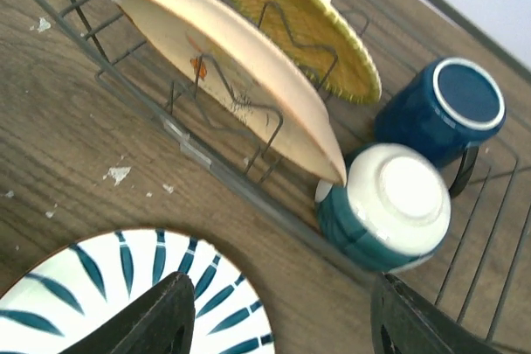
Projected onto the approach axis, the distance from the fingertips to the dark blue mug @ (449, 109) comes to 7.9 inches.
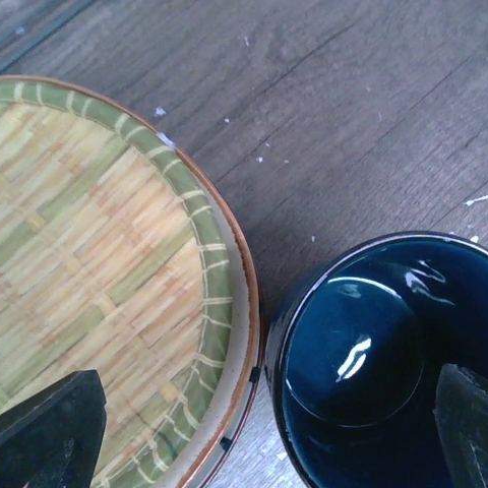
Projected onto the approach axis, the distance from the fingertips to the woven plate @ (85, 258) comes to 3.0 inches.
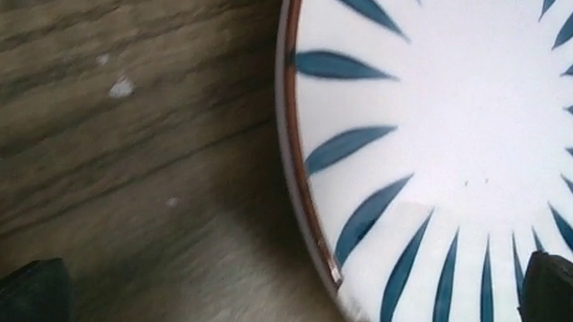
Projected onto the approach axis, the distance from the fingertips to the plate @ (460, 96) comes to 3.5 inches.
